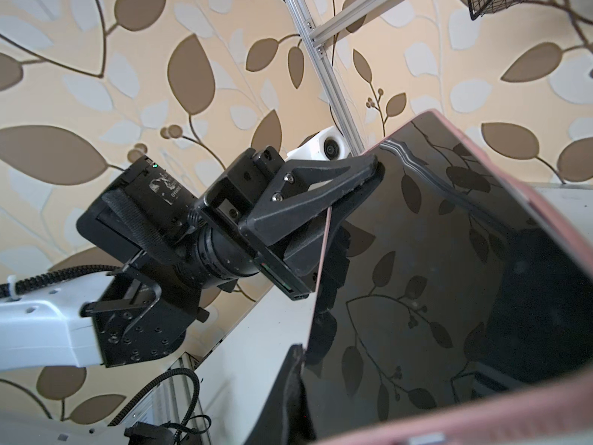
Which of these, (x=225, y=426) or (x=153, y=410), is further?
(x=153, y=410)

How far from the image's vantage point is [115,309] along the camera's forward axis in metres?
0.214

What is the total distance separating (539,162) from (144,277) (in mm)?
668

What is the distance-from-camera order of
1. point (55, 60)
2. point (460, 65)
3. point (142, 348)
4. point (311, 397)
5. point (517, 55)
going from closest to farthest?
1. point (311, 397)
2. point (142, 348)
3. point (517, 55)
4. point (460, 65)
5. point (55, 60)

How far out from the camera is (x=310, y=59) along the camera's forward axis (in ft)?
2.349

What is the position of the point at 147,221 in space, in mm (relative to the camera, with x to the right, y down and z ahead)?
(-121, -1, 226)

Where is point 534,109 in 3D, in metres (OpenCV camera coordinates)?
(0.432, -0.193, 0.403)

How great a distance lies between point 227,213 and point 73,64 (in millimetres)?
540

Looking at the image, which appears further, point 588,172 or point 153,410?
point 153,410

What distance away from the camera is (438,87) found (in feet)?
1.684

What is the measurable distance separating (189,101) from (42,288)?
1.545 feet

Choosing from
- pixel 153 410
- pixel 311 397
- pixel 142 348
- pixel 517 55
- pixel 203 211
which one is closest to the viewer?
pixel 311 397

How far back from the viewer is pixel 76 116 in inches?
20.13

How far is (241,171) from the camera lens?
18.8cm

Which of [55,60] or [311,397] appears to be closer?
[311,397]

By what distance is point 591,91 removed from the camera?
13.19 inches

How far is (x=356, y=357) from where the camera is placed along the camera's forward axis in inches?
2.79

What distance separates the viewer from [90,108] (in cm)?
51.9

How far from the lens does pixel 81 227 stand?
228 millimetres

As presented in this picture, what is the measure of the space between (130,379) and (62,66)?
60.5 centimetres

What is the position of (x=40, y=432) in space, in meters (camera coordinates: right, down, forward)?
(-0.268, 0.207, 0.310)

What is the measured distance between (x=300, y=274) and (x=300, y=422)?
0.396ft

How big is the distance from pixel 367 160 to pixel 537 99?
0.494 meters
